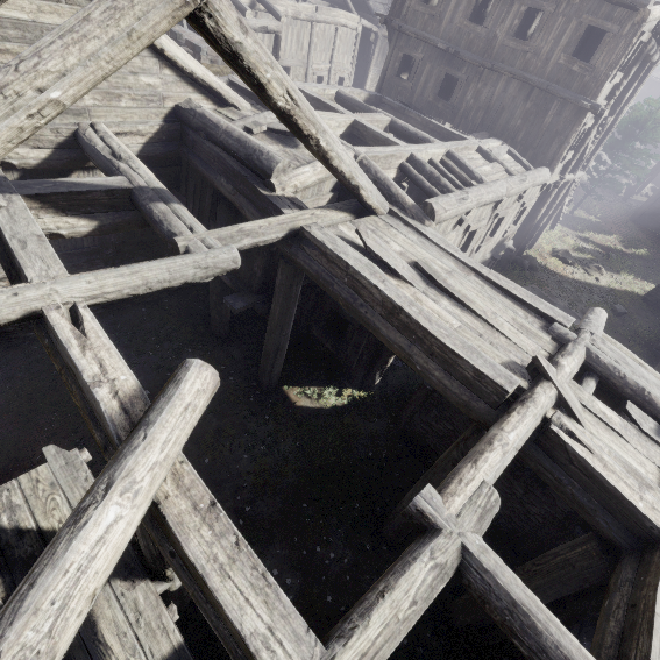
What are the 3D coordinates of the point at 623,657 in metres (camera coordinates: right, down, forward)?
(2.66, 2.97, 3.27)

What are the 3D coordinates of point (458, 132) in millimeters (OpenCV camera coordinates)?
(4613, -7101, 13595)

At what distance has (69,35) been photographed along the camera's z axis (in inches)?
124

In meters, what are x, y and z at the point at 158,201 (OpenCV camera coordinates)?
(-2.74, -2.03, 6.04)

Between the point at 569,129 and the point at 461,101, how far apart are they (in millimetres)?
4673

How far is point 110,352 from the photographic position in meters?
3.88

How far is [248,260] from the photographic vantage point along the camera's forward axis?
8.62 m

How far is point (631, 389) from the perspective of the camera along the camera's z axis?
18.8ft

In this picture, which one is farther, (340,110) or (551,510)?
(340,110)

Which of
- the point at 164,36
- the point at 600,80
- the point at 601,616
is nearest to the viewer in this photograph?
the point at 601,616

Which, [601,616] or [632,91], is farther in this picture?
[632,91]

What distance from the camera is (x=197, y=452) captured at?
29.3ft

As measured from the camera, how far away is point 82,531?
7.94ft

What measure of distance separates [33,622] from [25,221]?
4.74m

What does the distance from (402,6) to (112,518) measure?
969 inches

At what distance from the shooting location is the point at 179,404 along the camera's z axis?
130 inches

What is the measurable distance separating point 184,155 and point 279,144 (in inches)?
88.7

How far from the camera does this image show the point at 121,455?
2886 mm

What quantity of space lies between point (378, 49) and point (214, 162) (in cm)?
3048

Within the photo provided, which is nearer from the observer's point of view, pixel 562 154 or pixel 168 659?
pixel 168 659

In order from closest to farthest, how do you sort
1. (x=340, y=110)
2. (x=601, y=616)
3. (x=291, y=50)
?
(x=601, y=616) < (x=340, y=110) < (x=291, y=50)

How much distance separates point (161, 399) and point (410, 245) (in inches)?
221

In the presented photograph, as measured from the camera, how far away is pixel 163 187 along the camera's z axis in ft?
21.1
